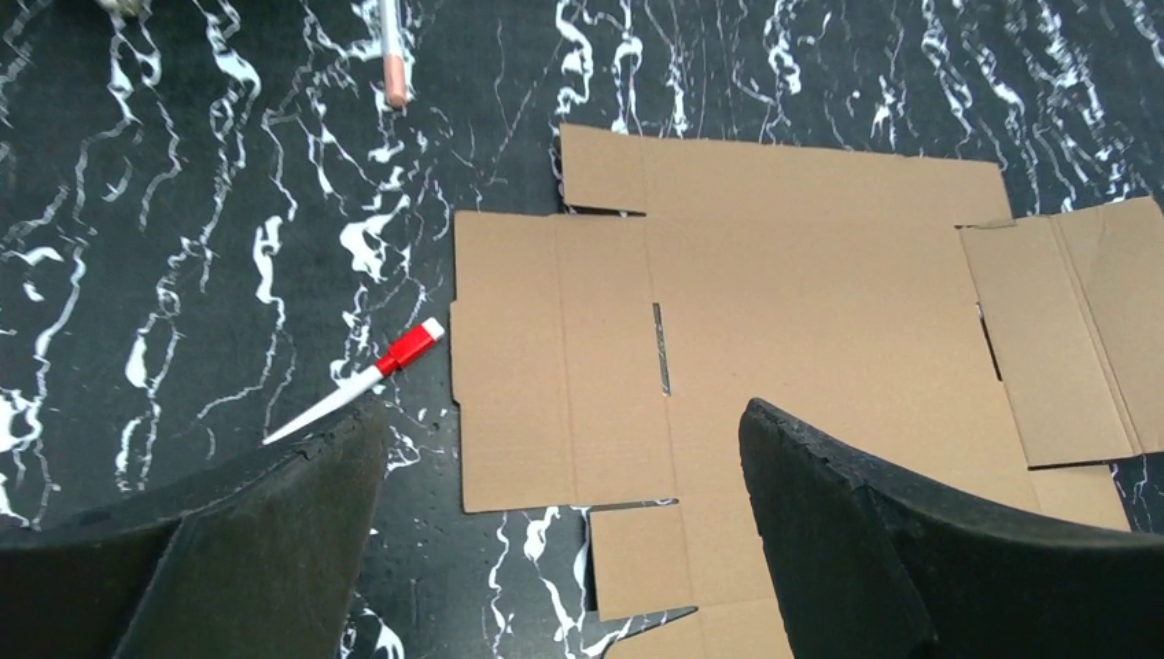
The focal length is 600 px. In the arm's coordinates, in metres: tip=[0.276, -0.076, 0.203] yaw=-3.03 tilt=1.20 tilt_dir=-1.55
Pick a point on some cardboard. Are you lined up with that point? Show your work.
Cardboard: at (794, 280)
Going straight down, the gripper lands at: (485, 470)
Gap right in the image ≈ 0.204 m
Gap up in the image ≈ 0.130 m
Image right, in the arm's axes = (cos(yaw), sin(yaw)) = (cos(-3.03), sin(-3.03)) = (-0.994, -0.111)
Image up, in the arm's axes = (-sin(yaw), cos(yaw)) = (0.111, -0.994)
Move = gap right × image right + gap up × image up = 0.204 × (-0.994, -0.111) + 0.130 × (0.111, -0.994) = (-0.188, -0.152) m
Goal = tip + move = (0.276, -0.076) + (-0.188, -0.152) = (0.088, -0.228) m
Length of the move = √((-0.188)² + (-0.152)²) = 0.242 m
Lined up (within 0.02 m)? 0.242 ≥ 0.02, so no
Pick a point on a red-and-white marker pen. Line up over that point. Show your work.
Red-and-white marker pen: at (422, 337)
Going straight down, the gripper lands at: (485, 470)
Gap right in the image ≈ -0.038 m
Gap up in the image ≈ 0.071 m
Image right, in the arm's axes = (cos(yaw), sin(yaw)) = (cos(-3.03), sin(-3.03)) = (-0.994, -0.111)
Image up, in the arm's axes = (-sin(yaw), cos(yaw)) = (0.111, -0.994)
Move = gap right × image right + gap up × image up = -0.038 × (-0.994, -0.111) + 0.071 × (0.111, -0.994) = (0.046, -0.066) m
Goal = tip + move = (0.276, -0.076) + (0.046, -0.066) = (0.322, -0.142) m
Length of the move = √(0.046² + (-0.066)²) = 0.080 m
Already lined up (within 0.02 m)? 0.080 ≥ 0.02, so no
